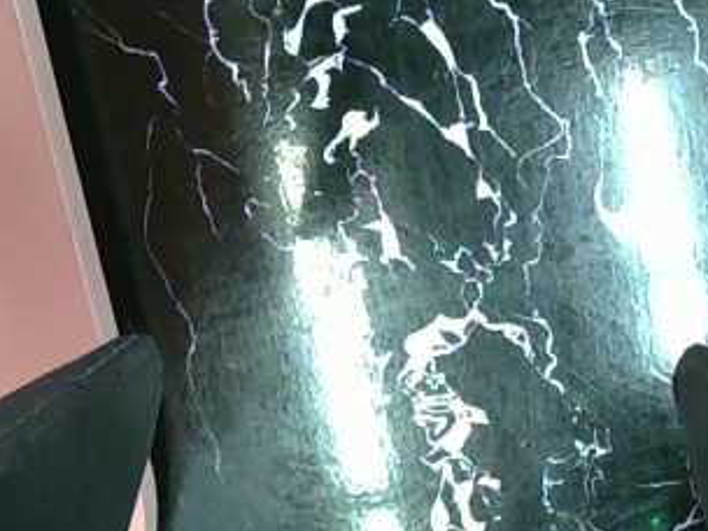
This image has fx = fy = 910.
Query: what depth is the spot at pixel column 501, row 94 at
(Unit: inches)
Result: 11.7 inches
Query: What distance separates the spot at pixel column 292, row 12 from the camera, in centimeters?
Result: 29.6 centimeters
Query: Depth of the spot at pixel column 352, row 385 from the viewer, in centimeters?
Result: 32.2 centimeters
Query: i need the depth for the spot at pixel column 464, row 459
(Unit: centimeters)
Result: 32.5 centimeters
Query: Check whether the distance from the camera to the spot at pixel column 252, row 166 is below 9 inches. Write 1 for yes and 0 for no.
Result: 0
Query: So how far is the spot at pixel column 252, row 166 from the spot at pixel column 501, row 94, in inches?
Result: 3.4 inches
